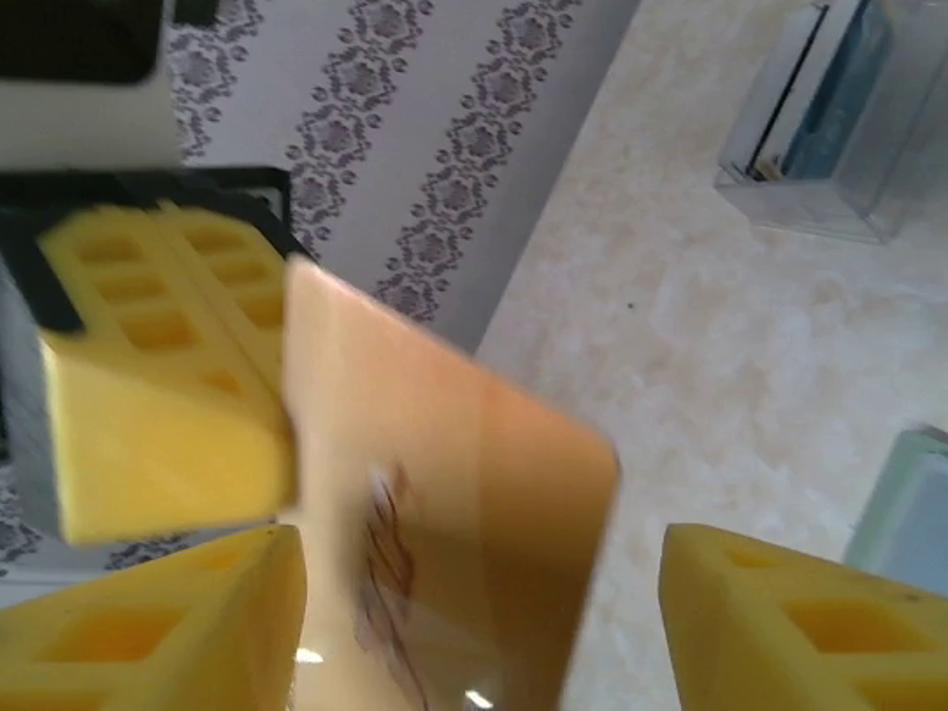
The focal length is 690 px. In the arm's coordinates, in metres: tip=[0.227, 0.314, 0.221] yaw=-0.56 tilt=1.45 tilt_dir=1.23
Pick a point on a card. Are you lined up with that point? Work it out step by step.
Card: at (446, 520)
Where the gripper would land if lowered vertically: (484, 558)
Offset right in the image ≈ 0.014 m, after correcting for the viewing angle (in raw pixels, the point is left of the landing spot)
Offset up in the image ≈ -0.007 m, after correcting for the viewing angle (in raw pixels, the point is above the landing spot)
Image right, in the arm's axes = (cos(yaw), sin(yaw)) = (cos(-0.56), sin(-0.56)) = (0.847, -0.531)
Image up, in the arm's axes = (-sin(yaw), cos(yaw)) = (0.531, 0.847)
Move = offset right · image right + offset up · image up = 0.014 · (0.847, -0.531) + (-0.007) · (0.531, 0.847) = (0.008, -0.013) m
Target = tip + move = (0.227, 0.314) + (0.008, -0.013) = (0.235, 0.301) m
Distance to move = √(0.008² + (-0.013)²) = 0.015 m
Lined up (within 0.02 m)? 0.015 < 0.02, so yes
